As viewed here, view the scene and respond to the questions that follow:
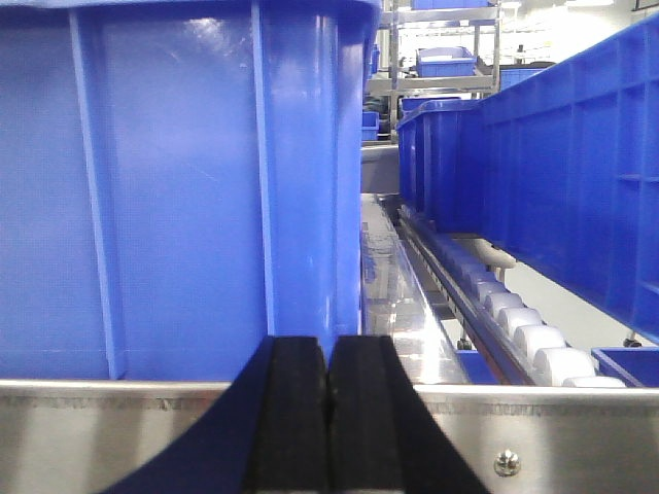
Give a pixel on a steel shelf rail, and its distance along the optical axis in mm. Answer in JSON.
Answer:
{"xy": [124, 431], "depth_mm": 213}

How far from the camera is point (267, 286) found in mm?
202

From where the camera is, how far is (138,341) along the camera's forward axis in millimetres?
222

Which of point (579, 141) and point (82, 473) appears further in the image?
point (579, 141)

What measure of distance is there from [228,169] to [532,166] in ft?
1.015

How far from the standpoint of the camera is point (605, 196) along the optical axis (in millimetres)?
297

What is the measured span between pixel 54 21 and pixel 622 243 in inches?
11.61

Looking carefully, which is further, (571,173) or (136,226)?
(571,173)

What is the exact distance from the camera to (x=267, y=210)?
0.184 meters

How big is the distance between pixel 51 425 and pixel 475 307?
33.8cm

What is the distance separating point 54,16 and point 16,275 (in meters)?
0.110

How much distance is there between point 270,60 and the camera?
17.8cm

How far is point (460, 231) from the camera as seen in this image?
0.651m

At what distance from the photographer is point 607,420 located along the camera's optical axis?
20.3cm

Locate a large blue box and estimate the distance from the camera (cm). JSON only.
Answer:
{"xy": [165, 197], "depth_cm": 20.1}

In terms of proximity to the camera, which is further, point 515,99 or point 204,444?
point 515,99

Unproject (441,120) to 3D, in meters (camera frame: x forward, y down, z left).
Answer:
(0.656, -0.135, -0.162)

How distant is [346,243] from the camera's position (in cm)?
21.5

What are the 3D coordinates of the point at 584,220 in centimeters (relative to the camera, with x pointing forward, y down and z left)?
(32.5, -0.2, -17.3)
